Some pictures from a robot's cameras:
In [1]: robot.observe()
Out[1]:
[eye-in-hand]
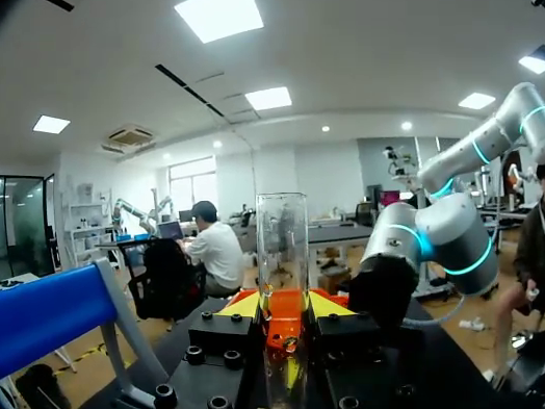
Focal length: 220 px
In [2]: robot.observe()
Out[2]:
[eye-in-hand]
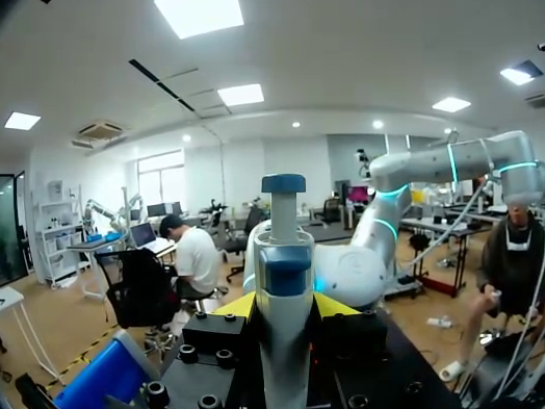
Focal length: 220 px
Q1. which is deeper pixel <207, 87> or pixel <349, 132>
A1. Pixel <349, 132>

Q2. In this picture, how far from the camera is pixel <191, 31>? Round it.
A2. 134 cm

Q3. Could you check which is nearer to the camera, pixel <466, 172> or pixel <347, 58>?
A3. Pixel <466, 172>

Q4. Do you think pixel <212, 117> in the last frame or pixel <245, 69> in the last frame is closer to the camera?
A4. Pixel <245, 69> in the last frame

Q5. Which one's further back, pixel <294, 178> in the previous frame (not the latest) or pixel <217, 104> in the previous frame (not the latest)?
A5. Pixel <294, 178> in the previous frame (not the latest)

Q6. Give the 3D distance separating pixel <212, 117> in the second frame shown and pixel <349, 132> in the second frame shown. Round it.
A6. 336 cm

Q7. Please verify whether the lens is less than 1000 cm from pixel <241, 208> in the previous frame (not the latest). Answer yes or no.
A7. Yes

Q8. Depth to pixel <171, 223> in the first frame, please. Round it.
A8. 216 cm

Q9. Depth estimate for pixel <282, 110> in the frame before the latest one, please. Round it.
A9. 353 cm

